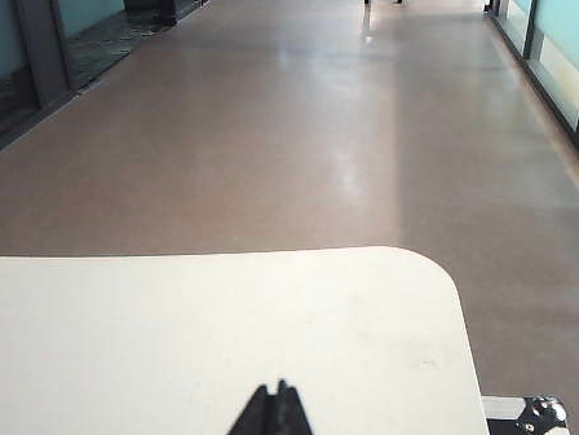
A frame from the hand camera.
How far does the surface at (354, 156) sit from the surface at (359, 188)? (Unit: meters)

0.264 m.

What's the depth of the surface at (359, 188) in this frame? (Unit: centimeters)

204.6 cm.

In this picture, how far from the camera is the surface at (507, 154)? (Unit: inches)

87.6 in.

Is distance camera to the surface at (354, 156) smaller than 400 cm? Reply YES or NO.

YES.

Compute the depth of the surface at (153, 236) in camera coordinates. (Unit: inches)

73.0 in.

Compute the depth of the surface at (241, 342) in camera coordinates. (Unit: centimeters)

34.0 cm.

